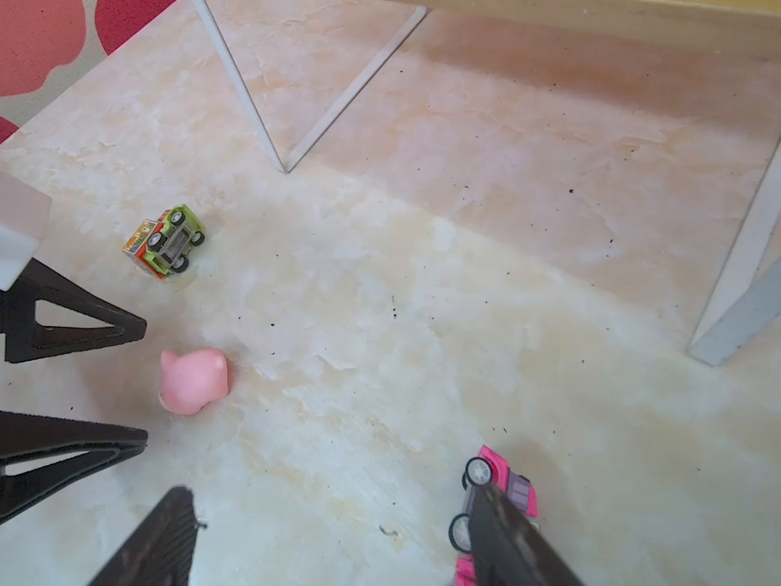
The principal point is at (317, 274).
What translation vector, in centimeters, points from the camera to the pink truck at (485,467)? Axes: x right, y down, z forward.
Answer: (7.0, 8.6, 19.7)
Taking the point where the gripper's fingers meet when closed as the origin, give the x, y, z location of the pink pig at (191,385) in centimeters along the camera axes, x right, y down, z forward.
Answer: (-8.3, 2.0, 17.1)
